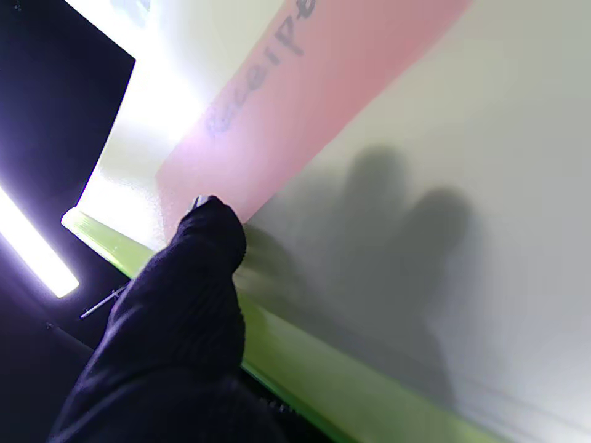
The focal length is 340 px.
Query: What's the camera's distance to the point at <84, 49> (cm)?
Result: About 276.4 cm
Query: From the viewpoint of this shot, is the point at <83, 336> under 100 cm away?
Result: No
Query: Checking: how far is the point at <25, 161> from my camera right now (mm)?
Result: About 2266 mm
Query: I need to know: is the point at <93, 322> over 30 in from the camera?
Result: Yes
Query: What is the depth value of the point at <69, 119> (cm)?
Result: About 249.7 cm
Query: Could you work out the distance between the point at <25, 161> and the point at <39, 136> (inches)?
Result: About 8.8 in
